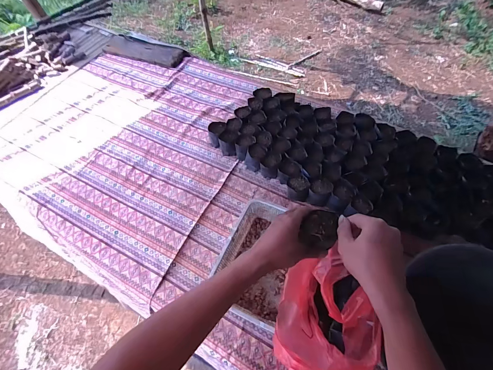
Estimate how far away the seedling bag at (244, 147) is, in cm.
87.9
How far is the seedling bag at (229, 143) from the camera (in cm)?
89.7
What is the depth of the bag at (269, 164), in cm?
83.9
